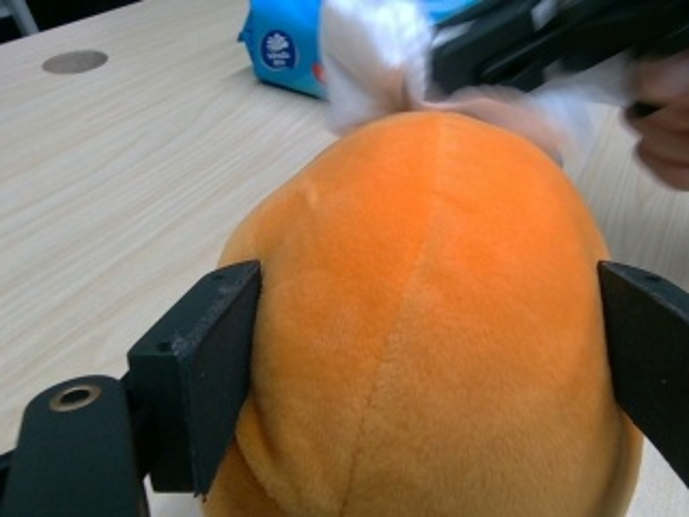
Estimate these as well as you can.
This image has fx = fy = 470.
Does the wipe near <373, 59> appear closer to the camera than the ball near <436, 268> in this picture? Answer yes or no. Answer: no
Of the surface at <358, 313> and the surface at <106, 89>, which has the smaller depth? Answer: the surface at <358, 313>
How far is the surface at <582, 87> from the wipe near <373, 59>? Answer: 65mm
What is the distance between the ball near <436, 268> and the surface at <647, 231>, measured point to point? Answer: 233mm
What's the depth of the surface at <138, 446> in this frame? Answer: 63mm
Estimate depth: the surface at <582, 87>. Answer: 135mm
How do the surface at <412, 259> and the surface at <647, 231> compare, which is closer to the camera? Answer: the surface at <412, 259>
